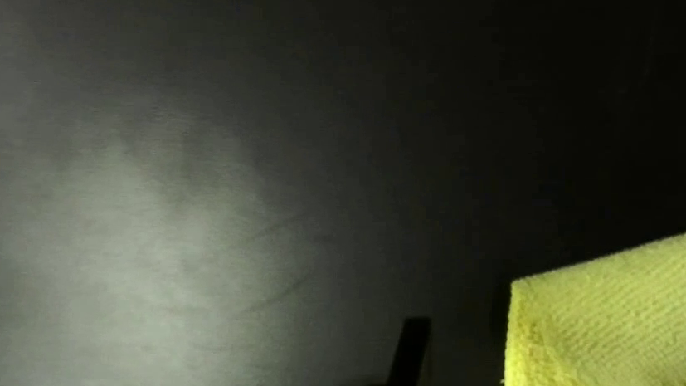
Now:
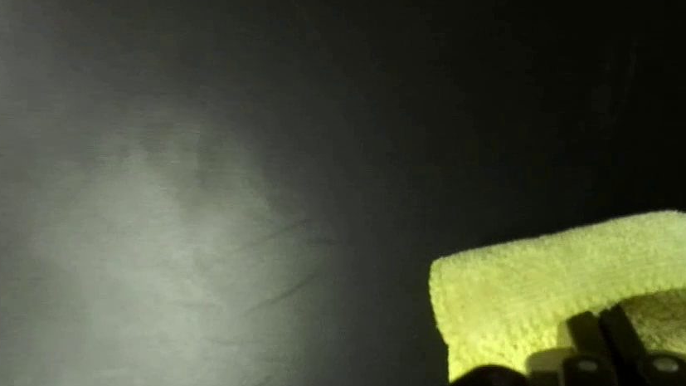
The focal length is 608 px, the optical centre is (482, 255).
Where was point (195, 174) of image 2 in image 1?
[180, 168]
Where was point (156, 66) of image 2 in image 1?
[136, 51]
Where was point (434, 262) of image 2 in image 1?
moved
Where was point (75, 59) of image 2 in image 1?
[48, 44]
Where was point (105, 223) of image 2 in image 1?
[83, 222]
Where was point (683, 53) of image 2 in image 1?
out of view
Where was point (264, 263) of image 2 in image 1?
[255, 263]
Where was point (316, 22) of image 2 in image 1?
[310, 2]
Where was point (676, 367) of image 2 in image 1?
on the gripper
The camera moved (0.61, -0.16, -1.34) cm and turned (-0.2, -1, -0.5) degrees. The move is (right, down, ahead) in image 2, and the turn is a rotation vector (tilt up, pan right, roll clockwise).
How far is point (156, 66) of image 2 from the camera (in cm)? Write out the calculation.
In image 1: (136, 51)
Lens distortion: small
Corrected for the turn = (136, 51) rotated by (0.2, 1, 0.5) degrees = (151, 48)
Shift in y = 48 - 66 = -18 px
Pixels from centre = 48 - 255 = -207 px
Depth = (focal length * move down - pixels from centre * move ahead) / shift = (608 * (-0.16) - (-207) * (-1.34)) / (-18) = (-97.28 - 277.38) / (-18) = -374.66 / (-18) = 20.8 cm
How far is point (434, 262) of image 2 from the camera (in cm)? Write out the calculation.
In image 1: it moved, so can't triangulate
Depth: about 19.4 cm
